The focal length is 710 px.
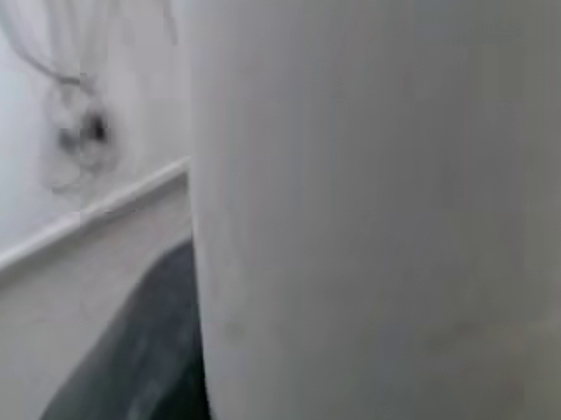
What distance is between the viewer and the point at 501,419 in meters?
0.054

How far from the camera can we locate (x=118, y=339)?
66 mm

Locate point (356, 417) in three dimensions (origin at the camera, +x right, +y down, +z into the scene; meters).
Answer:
(0.006, 0.016, 0.054)

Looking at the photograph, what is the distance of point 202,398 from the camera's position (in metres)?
0.063

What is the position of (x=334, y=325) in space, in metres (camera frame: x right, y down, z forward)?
(0.004, 0.009, 0.052)

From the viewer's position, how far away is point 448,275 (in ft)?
0.165

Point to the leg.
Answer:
(442, 151)

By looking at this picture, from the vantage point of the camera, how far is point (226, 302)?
0.184 feet

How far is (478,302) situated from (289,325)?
14 millimetres

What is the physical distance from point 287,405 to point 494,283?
0.019 m

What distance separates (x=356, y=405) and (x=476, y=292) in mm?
13

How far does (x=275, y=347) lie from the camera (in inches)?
2.15

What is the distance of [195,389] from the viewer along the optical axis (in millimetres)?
62

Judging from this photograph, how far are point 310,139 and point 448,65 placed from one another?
0.011m

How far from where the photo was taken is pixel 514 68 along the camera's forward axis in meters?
0.047
